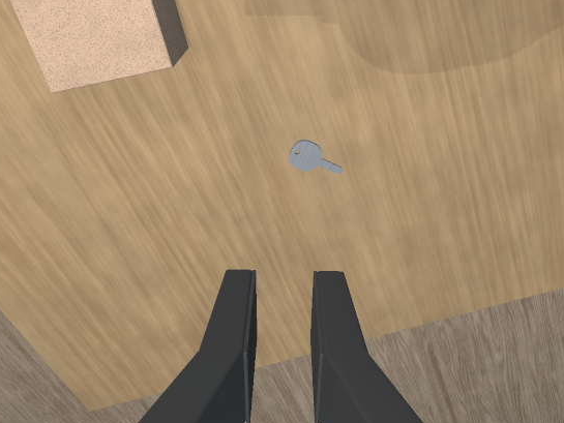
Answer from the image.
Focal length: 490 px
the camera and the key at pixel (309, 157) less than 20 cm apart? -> No
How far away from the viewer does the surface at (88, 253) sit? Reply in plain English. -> I'd estimate 49.4 cm.
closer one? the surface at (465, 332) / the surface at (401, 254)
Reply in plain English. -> The surface at (401, 254) sits closer.
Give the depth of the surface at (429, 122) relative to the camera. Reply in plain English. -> It's about 42.0 cm away.
